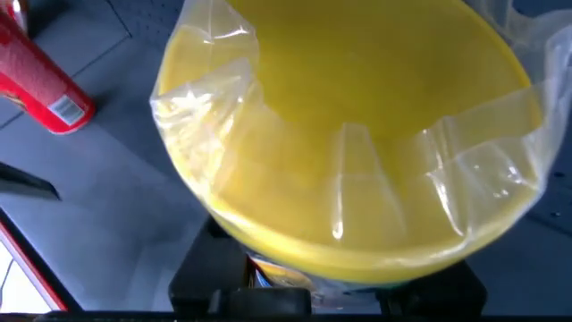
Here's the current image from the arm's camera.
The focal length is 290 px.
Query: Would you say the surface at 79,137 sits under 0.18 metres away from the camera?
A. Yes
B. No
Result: B
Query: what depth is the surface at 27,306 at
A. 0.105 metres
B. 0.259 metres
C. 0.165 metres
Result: B
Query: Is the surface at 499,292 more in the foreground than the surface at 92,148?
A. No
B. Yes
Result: B
